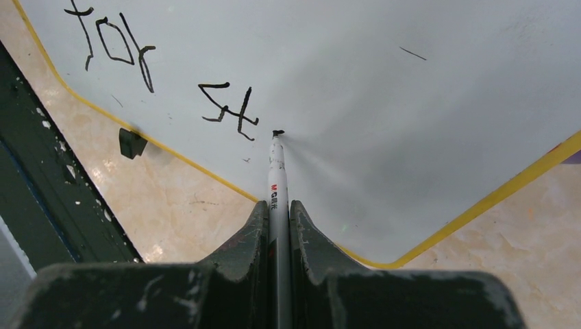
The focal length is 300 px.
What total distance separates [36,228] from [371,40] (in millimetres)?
404

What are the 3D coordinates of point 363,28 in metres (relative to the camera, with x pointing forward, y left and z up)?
(0.117, -0.029, 0.055)

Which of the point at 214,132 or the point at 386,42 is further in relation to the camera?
the point at 214,132

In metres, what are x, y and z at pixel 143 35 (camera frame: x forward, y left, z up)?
(0.182, 0.091, 0.081)

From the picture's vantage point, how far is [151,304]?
0.032m

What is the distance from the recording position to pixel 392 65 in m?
0.121

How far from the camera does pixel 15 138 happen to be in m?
0.337

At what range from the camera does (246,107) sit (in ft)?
0.596

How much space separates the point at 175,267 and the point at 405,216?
0.166 m

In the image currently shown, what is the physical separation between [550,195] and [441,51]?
21.5cm

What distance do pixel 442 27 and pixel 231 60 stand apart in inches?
4.08

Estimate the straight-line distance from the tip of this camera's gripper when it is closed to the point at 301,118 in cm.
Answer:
5.1

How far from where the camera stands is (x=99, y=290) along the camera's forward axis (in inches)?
1.32

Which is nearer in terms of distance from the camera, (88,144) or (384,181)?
(384,181)

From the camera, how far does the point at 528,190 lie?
0.242 meters

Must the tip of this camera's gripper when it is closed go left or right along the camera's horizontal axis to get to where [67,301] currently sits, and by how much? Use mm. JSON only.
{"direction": "left", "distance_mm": 21}

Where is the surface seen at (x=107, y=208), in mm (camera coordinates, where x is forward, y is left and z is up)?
(320, 200, -46)

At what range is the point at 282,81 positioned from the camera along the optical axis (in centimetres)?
15.5

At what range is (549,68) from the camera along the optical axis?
9.7cm

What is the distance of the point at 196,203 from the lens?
0.982 ft

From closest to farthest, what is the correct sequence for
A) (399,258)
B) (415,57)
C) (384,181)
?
(415,57) < (384,181) < (399,258)

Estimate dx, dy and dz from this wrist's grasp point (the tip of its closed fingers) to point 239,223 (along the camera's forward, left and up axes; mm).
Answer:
(143, 47, -36)

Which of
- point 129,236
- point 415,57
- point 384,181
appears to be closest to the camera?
point 415,57

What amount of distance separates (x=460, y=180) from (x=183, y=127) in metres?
0.192

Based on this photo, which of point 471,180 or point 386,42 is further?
point 471,180

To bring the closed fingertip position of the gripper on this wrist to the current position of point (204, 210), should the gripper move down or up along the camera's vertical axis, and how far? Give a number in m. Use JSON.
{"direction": "down", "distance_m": 0.024}

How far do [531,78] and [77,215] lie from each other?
401mm
